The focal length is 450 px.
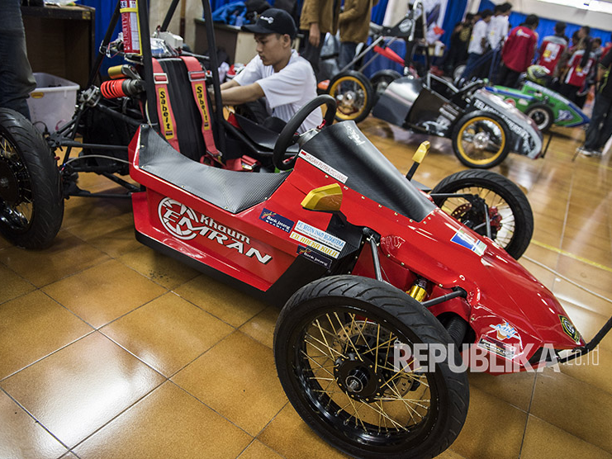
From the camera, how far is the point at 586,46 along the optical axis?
956 centimetres

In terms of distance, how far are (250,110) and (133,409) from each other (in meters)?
2.23

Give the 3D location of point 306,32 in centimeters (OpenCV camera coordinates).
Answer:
(0, -270, 622)

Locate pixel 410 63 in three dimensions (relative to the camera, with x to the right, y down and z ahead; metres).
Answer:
(1.60, -2.54, 6.91)

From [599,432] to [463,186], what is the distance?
141 cm

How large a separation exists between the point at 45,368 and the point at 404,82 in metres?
5.35

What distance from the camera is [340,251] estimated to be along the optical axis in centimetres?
185

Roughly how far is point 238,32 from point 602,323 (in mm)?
5458

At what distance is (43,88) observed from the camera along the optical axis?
3298 millimetres

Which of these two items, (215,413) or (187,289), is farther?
(187,289)

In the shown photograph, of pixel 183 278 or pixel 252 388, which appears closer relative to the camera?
pixel 252 388

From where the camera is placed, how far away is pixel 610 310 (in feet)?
9.81

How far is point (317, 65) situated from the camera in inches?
220

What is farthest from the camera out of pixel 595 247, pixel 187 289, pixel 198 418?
pixel 595 247

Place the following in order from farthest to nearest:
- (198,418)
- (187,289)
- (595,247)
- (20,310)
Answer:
(595,247), (187,289), (20,310), (198,418)

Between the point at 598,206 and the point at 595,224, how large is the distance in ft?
2.43

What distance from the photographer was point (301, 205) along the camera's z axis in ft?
6.45

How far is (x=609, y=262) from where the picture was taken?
3.78 meters

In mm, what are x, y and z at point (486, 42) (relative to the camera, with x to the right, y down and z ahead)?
(3988, -4124, 9961)

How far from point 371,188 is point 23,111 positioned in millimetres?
2235

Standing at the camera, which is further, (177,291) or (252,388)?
(177,291)

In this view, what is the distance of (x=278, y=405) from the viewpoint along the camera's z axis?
1816 mm

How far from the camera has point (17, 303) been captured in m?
2.09
